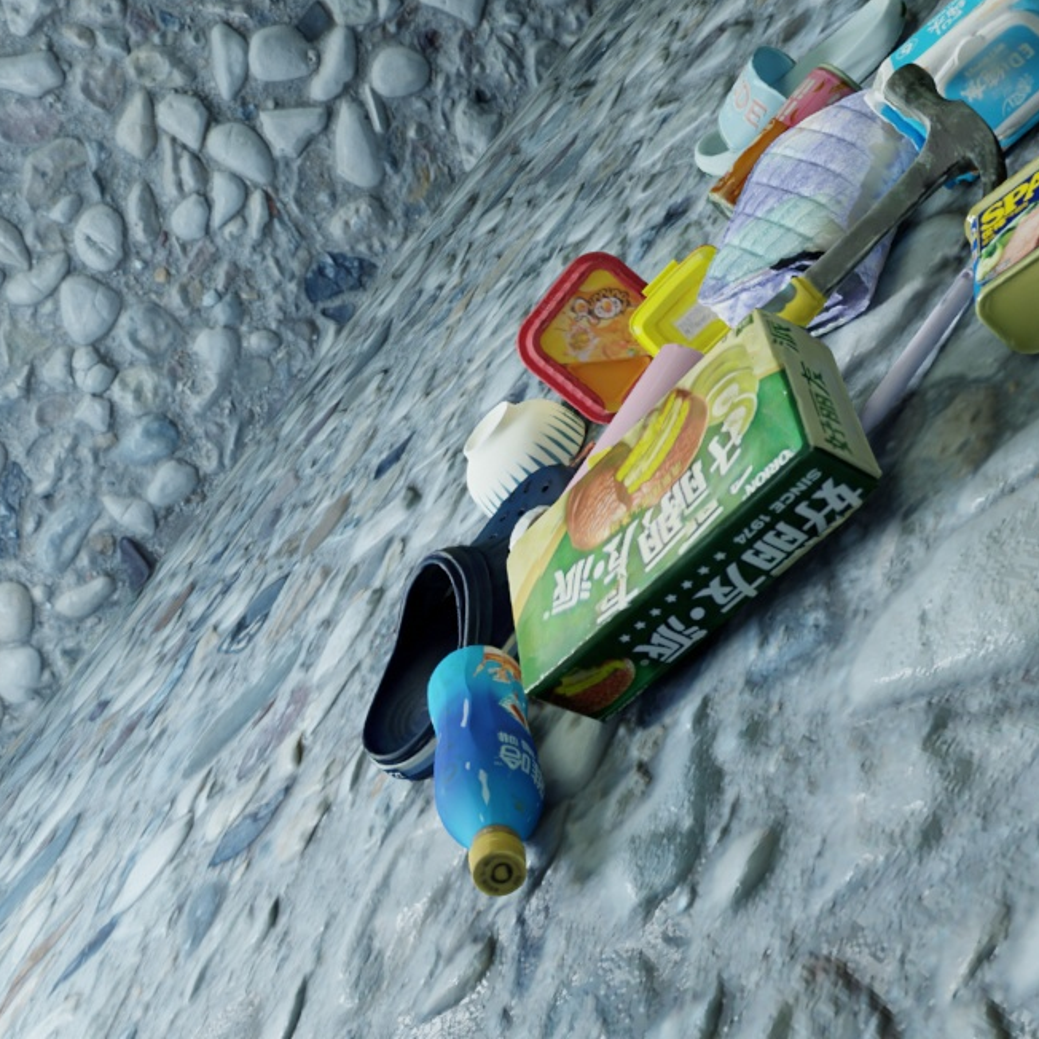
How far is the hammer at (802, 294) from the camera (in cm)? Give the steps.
Edges: (578, 471), (1001, 151)
Actual span across the view ≈ 32.8 cm
Apparent span = √((1001 − 578)² + (471 − 151)²) = 530 px
Focal length ≈ 1460 px
Distance = focal length × actual span ÷ apparent span = 1460 × 32.8 ÷ 530 = 90.4 cm
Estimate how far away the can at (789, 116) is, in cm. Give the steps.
Edges: (710, 198), (844, 72)
Actual span across the view ≈ 15.4 cm
Apparent span = √((844 − 710)² + (198 − 72)²) = 184 px
Distance = focal length × actual span ÷ apparent span = 1460 × 15.4 ÷ 184 = 122.2 cm
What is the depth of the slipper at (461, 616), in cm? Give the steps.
Edges: (539, 469), (417, 780)
Actual span across the view ≈ 23.5 cm
Apparent span = √((539 − 417)² + (780 − 469)²) = 334 px
Distance = focal length × actual span ÷ apparent span = 1460 × 23.5 ÷ 334 = 102.7 cm
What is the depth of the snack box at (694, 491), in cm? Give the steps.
Edges: (519, 663), (841, 376)
Actual span across the view ≈ 24.5 cm
Apparent span = √((841 − 519)² + (663 − 376)²) = 431 px
Distance = focal length × actual span ÷ apparent span = 1460 × 24.5 ÷ 431 = 83.0 cm
